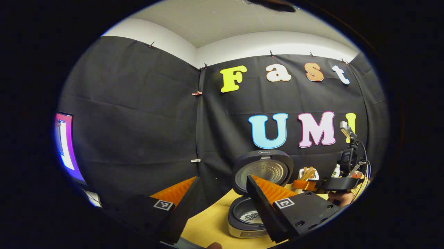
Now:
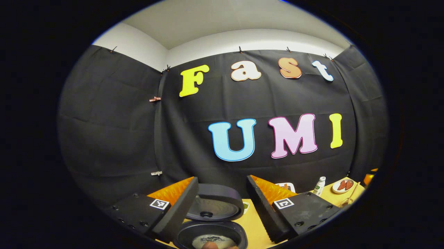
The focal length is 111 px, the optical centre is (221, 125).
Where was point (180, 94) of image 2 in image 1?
[222, 90]
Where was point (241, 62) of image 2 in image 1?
[273, 65]
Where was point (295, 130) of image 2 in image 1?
[318, 124]
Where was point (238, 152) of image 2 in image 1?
[273, 141]
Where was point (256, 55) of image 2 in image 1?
[285, 60]
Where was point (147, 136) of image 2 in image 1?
[190, 126]
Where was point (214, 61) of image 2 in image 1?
[250, 63]
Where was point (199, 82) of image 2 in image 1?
[239, 80]
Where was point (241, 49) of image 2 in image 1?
[272, 53]
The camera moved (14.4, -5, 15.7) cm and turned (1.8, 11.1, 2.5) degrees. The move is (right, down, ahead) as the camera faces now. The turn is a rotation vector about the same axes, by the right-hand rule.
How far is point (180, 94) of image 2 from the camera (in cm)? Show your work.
In image 1: (222, 90)
Lens distortion: too large to triangulate
Depth ≈ 91.1 cm
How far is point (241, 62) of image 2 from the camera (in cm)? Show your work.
In image 1: (273, 65)
Lens distortion: too large to triangulate
Depth ≈ 80.3 cm
